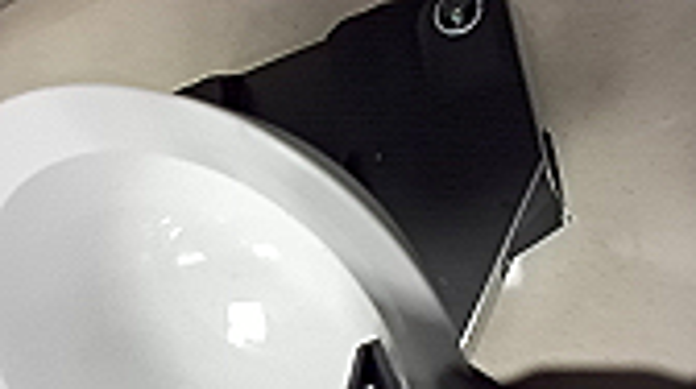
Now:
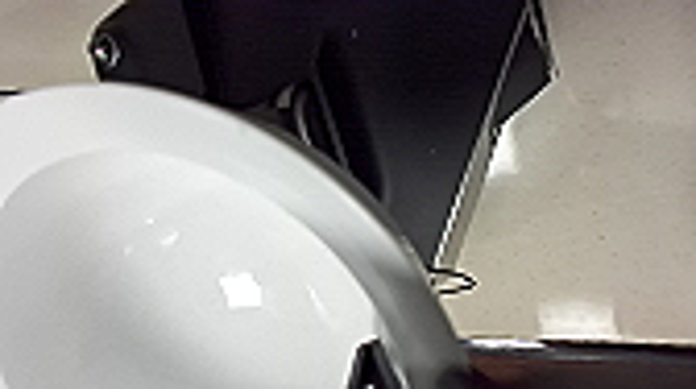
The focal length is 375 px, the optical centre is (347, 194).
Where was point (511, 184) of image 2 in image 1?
[519, 314]
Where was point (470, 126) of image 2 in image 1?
[483, 262]
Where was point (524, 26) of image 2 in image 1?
[540, 176]
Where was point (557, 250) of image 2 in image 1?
out of view
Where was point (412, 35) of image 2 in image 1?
[432, 167]
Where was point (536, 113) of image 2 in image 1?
[546, 246]
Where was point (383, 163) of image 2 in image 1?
hidden
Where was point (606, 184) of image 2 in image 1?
[619, 329]
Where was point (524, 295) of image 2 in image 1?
out of view
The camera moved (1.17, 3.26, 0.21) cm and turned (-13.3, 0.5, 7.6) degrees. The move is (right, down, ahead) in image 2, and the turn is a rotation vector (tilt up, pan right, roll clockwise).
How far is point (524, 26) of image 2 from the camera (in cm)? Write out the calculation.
In image 1: (540, 176)
Lens distortion: small
Without the rotation = (540, 176) rotated by (13.3, -0.5, -7.6) degrees = (535, 60)
Shift in y = 60 − 26 = 34 px
Pixels from centre = 60 − 194 = -134 px
Depth = (focal length × move down − pixels from centre × move ahead) ÷ shift = (375 × 3.26 − (-134) × 0.21) ÷ 34 = (1222.5 − (-28.14)) ÷ 34 = 1250.64 ÷ 34 = 36.8 cm
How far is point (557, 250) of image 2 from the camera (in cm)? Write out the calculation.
In image 1: out of view, so can't triangulate
Depth by eye ≈ 70.1 cm
